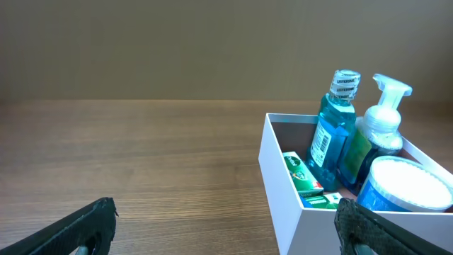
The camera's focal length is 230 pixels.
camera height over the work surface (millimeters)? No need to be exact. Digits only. 252
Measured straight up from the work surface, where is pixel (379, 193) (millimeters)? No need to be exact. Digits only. 67
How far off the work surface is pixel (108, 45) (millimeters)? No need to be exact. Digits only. 135
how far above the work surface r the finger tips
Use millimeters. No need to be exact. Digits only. 175
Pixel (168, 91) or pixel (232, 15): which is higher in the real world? pixel (232, 15)
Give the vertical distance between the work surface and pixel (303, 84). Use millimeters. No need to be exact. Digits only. 48
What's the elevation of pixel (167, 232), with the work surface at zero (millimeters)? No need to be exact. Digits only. 0
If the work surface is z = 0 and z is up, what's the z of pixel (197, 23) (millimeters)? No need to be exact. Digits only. 189
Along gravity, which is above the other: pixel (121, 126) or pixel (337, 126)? pixel (337, 126)
